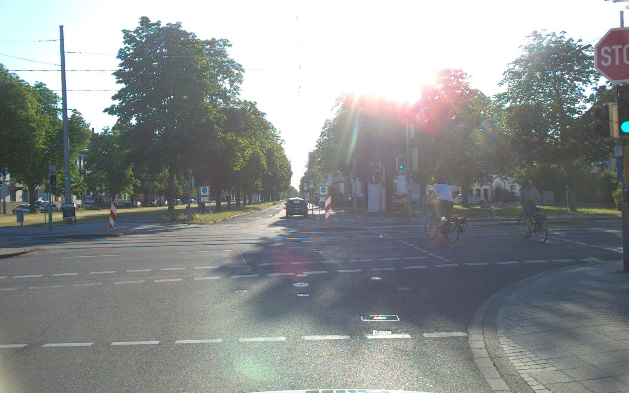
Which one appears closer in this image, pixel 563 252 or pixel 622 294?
pixel 622 294

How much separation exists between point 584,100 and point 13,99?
175 feet

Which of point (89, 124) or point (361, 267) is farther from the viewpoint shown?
point (89, 124)

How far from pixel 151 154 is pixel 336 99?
54.2 ft

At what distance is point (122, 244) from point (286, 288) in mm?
10236

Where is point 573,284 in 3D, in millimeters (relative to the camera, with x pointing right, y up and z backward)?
(4068, -1386, -8486)

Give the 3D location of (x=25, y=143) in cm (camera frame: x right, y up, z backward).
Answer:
(-3065, 495, -5518)

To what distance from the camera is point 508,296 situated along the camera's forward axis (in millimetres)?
7974

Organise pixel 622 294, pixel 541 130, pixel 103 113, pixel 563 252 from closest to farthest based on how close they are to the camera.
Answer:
1. pixel 622 294
2. pixel 563 252
3. pixel 541 130
4. pixel 103 113

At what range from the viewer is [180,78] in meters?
35.3

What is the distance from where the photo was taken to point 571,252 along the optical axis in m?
12.7

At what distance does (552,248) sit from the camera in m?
13.6

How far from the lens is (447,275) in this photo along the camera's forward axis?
9.85 metres

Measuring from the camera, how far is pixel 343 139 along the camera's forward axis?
42.9m

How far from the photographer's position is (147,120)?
114ft

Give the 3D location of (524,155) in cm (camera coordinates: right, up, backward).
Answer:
(1279, 223, -3299)

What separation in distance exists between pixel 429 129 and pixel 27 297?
25224 mm

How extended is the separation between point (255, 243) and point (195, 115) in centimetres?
2344

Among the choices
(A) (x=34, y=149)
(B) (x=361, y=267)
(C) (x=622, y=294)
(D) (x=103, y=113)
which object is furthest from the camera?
(A) (x=34, y=149)

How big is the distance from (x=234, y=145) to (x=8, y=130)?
926 inches

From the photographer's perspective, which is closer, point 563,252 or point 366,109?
point 563,252

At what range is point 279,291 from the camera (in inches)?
339

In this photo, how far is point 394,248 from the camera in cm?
1429
